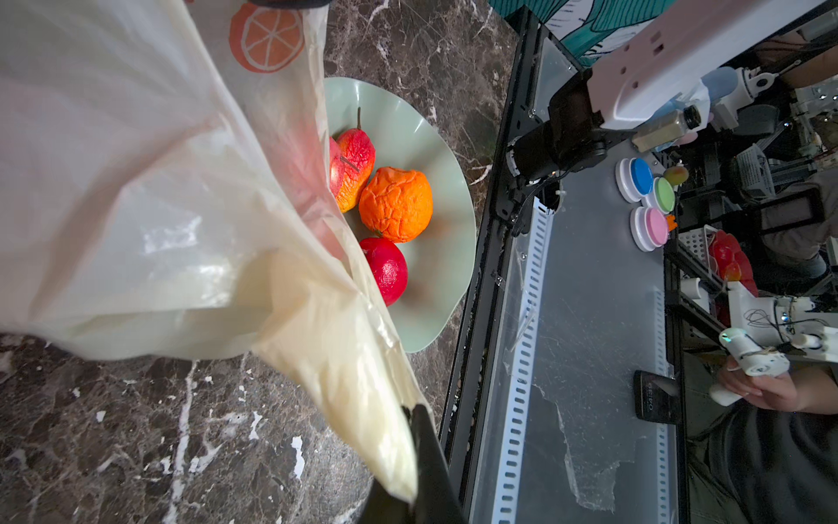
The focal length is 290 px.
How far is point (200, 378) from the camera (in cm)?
22.0
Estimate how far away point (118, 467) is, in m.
0.191
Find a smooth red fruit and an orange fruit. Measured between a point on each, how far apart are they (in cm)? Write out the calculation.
Smooth red fruit: at (385, 259), depth ≈ 24.8 cm
Orange fruit: at (397, 199), depth ≈ 25.6 cm
Gap in the image plane ≈ 4.9 cm
Depth gap = 25.6 - 24.8 = 0.8 cm
Straight-line distance = sqrt(gap in the image plane^2 + depth gap^2) = sqrt(4.9^2 + 0.8^2) = 5.0 cm
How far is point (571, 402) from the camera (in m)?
0.416
